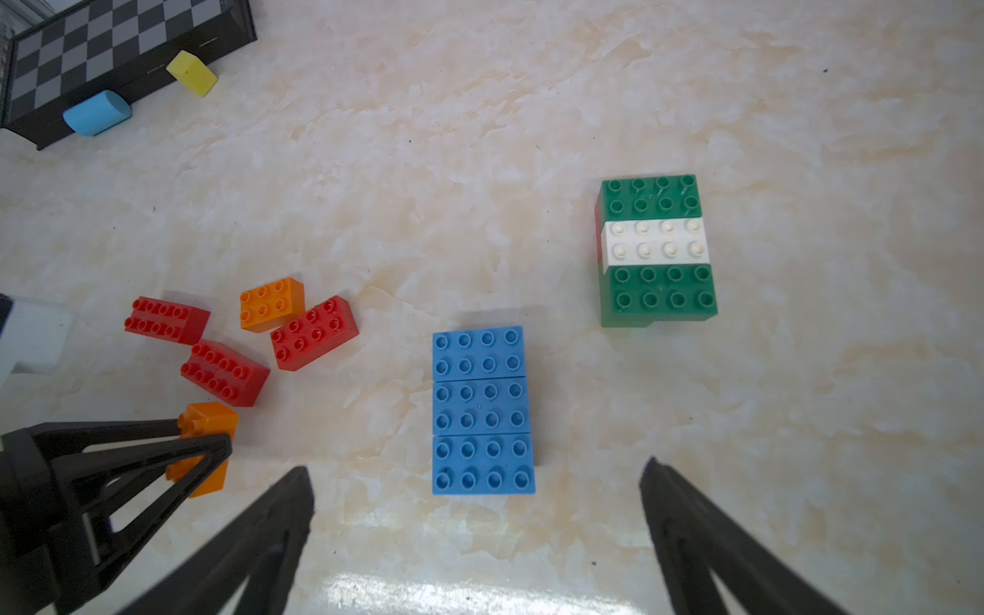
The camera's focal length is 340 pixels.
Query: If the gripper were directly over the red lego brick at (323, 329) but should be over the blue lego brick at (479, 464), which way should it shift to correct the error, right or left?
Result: right
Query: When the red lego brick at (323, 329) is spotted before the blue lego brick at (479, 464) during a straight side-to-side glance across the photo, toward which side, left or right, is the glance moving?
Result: right
